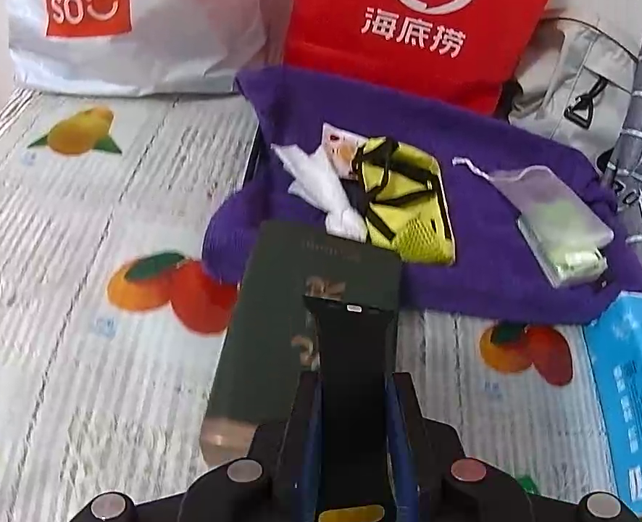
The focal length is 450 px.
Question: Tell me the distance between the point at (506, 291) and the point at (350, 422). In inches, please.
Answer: 8.0 inches

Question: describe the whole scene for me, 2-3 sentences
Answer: A gripper reaches over a light, ribbed surface printed with colorful fruit. A dark green box with a copper-toned end lies by a folded purple cloth holding a yellow item with black straps, a crumpled white piece and a small mesh pouch. Bags stand along the back, including a red one with white Chinese characters, and a light blue package is at the right edge.

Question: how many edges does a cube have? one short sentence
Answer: A cube has 12 edges.

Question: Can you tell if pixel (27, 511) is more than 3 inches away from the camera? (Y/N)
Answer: Y

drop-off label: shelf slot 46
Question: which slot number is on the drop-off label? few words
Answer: Slot 46

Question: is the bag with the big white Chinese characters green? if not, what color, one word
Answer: Red

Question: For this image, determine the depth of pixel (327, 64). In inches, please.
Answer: 15.9 inches

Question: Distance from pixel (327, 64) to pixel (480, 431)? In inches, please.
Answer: 13.7 inches

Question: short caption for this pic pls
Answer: Gripper over fruit-print surface with assorted items

